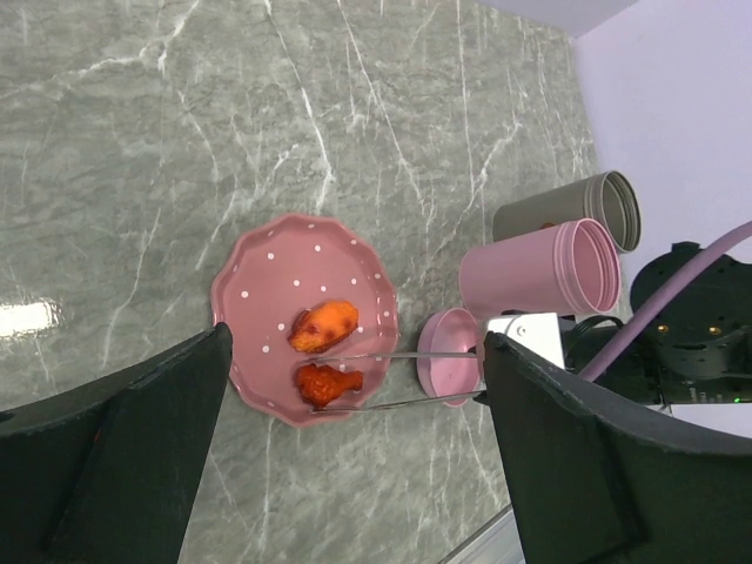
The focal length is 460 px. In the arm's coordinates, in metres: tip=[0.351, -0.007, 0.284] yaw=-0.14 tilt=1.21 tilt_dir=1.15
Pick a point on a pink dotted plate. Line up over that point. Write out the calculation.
Pink dotted plate: at (296, 263)
Going straight down, the gripper lands at: (163, 368)
Offset right in the image ≈ 0.106 m
Offset up in the image ≈ 0.103 m
Image right, in the arm's axes = (cos(yaw), sin(yaw)) = (cos(-0.14), sin(-0.14)) = (0.990, -0.140)
Image up, in the arm's axes = (-sin(yaw), cos(yaw)) = (0.140, 0.990)
Move = offset right * image right + offset up * image up = 0.106 * (0.990, -0.140) + 0.103 * (0.140, 0.990) = (0.119, 0.087) m
New position = tip + move = (0.351, -0.007) + (0.119, 0.087) = (0.470, 0.080) m
Distance to move = sqrt(0.119^2 + 0.087^2) = 0.147 m
Lined up to begin with (within 0.02 m)? 0.147 >= 0.02, so no
